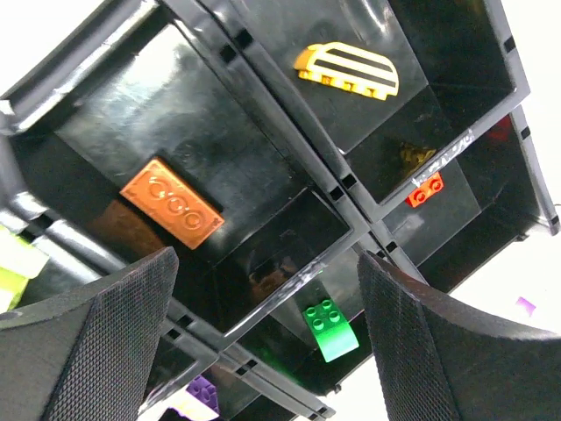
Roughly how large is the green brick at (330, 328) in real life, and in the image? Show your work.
Physical span ≈ 4.9 cm
Edge pixels: (318, 304), (343, 354)
Span in the image = √((343 − 318)² + (354 − 304)²) = 56 px
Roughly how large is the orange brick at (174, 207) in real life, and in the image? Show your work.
Physical span ≈ 6.3 cm
Edge pixels: (137, 174), (207, 237)
Span in the image = √((207 − 137)² + (237 − 174)²) = 94 px
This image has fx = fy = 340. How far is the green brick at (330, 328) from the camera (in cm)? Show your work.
Distance = focal length × physical span ÷ span in the image = 340 × 4.9 ÷ 56 = 29.8 cm
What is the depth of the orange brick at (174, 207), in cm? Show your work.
Distance = focal length × physical span ÷ span in the image = 340 × 6.3 ÷ 94 = 22.8 cm
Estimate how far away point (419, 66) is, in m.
0.251
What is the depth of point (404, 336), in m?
0.091
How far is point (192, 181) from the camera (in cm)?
24.0
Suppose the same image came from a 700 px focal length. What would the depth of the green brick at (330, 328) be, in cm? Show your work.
Distance = focal length × physical span ÷ span in the image = 700 × 4.9 ÷ 56 = 61.3 cm
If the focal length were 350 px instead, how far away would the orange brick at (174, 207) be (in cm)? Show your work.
Distance = focal length × physical span ÷ span in the image = 350 × 6.3 ÷ 94 = 23.5 cm
